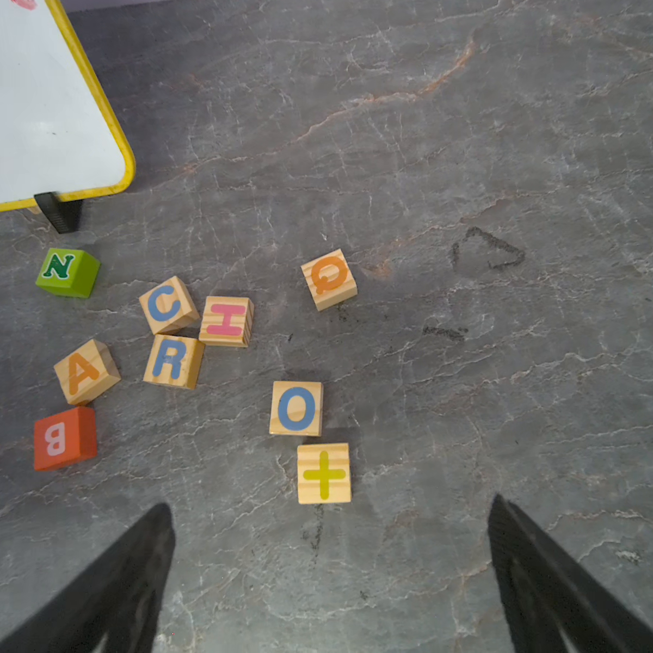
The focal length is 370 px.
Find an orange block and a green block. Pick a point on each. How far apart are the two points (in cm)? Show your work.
Orange block: at (63, 433), depth ≈ 22.9 cm
Green block: at (67, 275), depth ≈ 26.2 cm
Gap across the image ≈ 9.8 cm
Depth gap = 26.2 - 22.9 = 3.3 cm
Distance = sqrt(gap across the image^2 + depth gap^2) = sqrt(9.8^2 + 3.3^2) = 10.3 cm
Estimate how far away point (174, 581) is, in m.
0.210
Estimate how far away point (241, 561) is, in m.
0.210
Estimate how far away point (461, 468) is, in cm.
21.4
